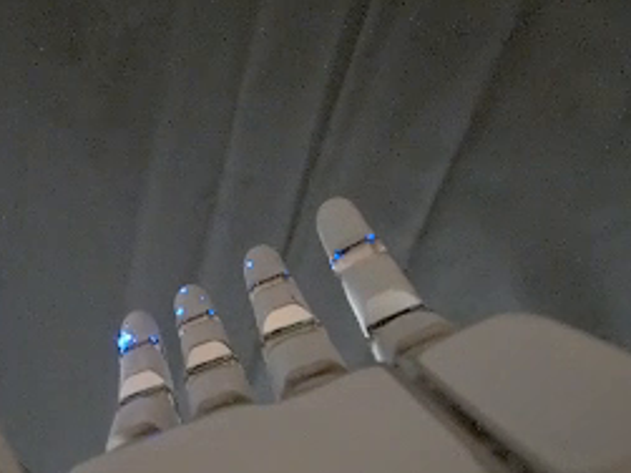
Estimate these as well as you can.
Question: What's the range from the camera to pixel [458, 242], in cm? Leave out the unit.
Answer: 50.8

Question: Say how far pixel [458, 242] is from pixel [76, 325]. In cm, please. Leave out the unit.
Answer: 44.1

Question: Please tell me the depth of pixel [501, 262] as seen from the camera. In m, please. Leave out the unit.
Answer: 0.500

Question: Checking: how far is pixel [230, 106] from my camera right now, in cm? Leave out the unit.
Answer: 55.0

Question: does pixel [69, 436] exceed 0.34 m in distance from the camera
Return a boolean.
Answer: true

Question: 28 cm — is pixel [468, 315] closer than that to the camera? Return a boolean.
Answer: false

